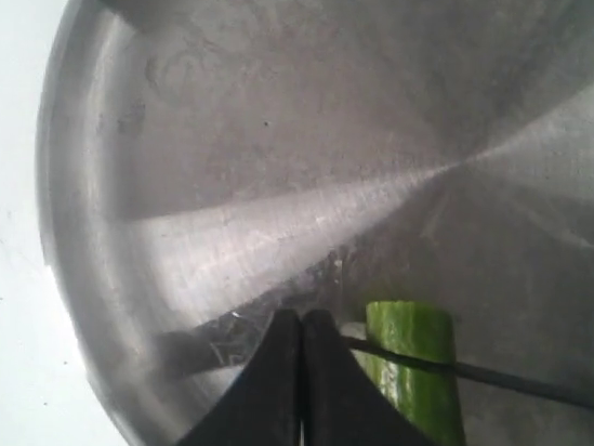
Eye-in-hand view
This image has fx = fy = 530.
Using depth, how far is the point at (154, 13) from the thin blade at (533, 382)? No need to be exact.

I get 0.17 meters.

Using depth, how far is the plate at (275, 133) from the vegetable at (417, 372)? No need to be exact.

I get 0.09 meters.

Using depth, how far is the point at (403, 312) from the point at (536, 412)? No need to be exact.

I get 0.06 meters.

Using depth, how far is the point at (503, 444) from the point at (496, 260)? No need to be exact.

I get 0.06 meters.

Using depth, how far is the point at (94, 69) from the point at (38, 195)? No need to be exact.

I get 0.05 meters.

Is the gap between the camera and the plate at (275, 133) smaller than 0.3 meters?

Yep

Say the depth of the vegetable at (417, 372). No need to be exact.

That's 0.14 meters.

